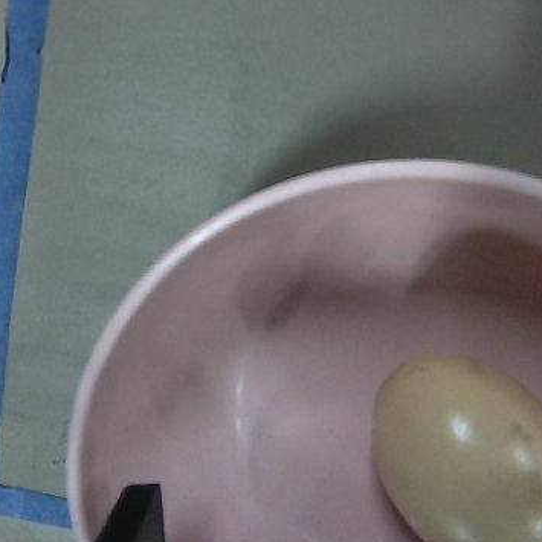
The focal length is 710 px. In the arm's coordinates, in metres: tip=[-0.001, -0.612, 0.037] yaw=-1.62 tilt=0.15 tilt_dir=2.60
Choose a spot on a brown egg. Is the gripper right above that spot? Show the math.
Brown egg: pixel (475, 460)
Spot straight below the gripper: (369, 468)
Gap right in the image ≈ 0.024 m
Gap up in the image ≈ 0.010 m
Image right, in the arm's axes = (cos(yaw), sin(yaw)) = (cos(-1.62), sin(-1.62)) = (-0.049, -0.999)
Image up, in the arm's axes = (-sin(yaw), cos(yaw)) = (0.999, -0.049)
Move = gap right × image right + gap up × image up = 0.024 × (-0.049, -0.999) + 0.010 × (0.999, -0.049) = (0.009, -0.024) m
Goal = tip + move = (-0.001, -0.612) + (0.009, -0.024) = (0.008, -0.636) m
Distance to move = √(0.009² + (-0.024)²) = 0.026 m
Lined up (within 0.02 m)? 0.026 ≥ 0.02, so no
